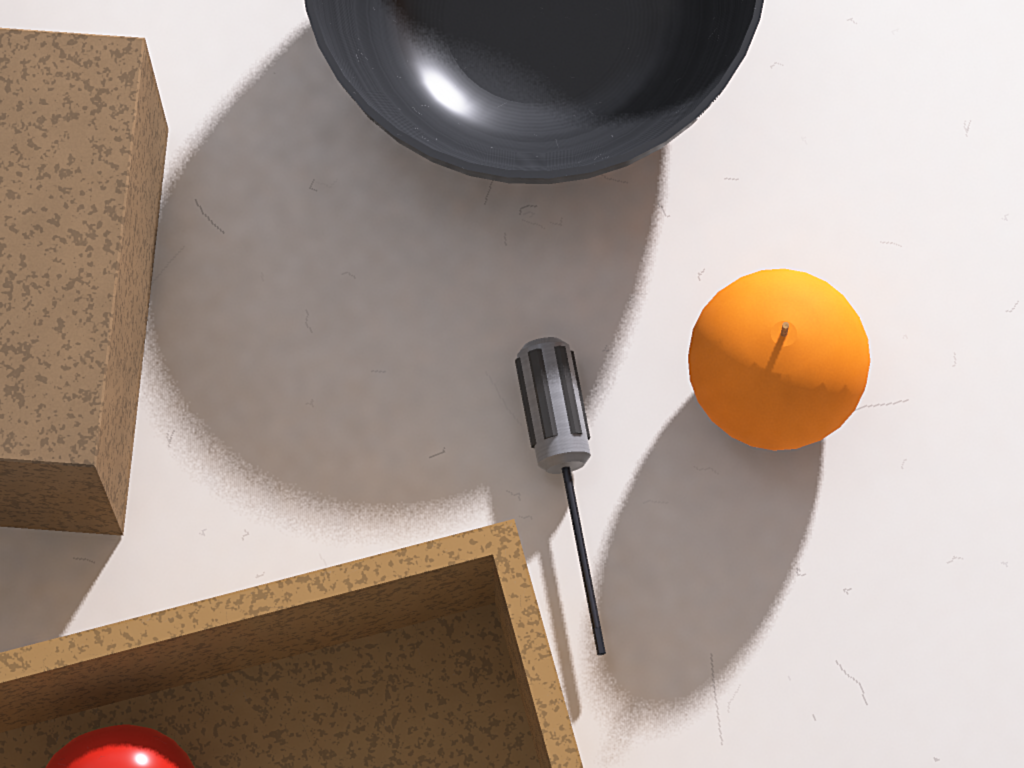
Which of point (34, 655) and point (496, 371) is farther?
point (496, 371)

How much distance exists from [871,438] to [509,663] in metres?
0.163

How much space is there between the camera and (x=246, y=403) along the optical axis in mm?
1451

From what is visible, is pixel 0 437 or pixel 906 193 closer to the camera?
pixel 0 437

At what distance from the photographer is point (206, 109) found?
58.54 inches

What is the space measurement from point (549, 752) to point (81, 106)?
291 mm

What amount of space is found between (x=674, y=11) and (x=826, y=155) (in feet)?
0.269

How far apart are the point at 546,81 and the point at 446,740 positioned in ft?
0.868

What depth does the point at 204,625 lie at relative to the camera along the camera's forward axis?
1.348 meters

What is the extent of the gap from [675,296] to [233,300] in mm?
170

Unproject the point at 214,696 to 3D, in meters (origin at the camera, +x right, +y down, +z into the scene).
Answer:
(-0.111, 0.116, 1.414)

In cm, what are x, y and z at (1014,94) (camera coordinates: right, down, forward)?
(19.7, -11.3, 148.6)

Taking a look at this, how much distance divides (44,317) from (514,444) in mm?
194

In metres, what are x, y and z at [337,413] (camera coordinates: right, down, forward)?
(-0.067, 0.011, 1.450)

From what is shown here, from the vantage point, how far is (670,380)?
1.453 metres

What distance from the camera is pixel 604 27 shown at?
1.492 m

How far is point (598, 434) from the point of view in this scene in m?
1.446

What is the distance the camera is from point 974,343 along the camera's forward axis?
1.456 metres

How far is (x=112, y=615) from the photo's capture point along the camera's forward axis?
142.7 centimetres

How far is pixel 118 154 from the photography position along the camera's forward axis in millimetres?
1380
